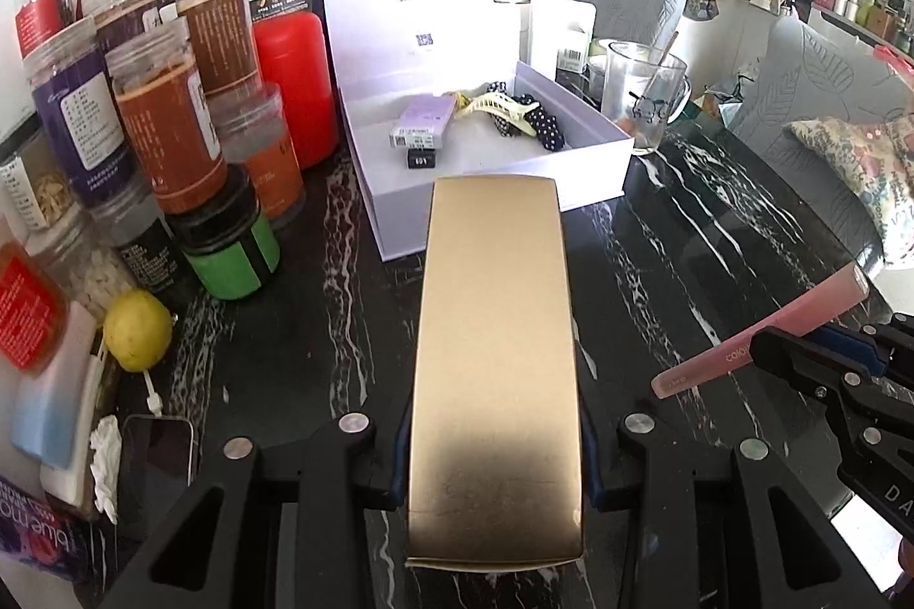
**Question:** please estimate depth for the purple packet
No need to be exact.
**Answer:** 354 mm

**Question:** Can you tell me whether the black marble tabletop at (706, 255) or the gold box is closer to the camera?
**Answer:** The gold box

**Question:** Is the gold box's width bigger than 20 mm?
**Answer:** Yep

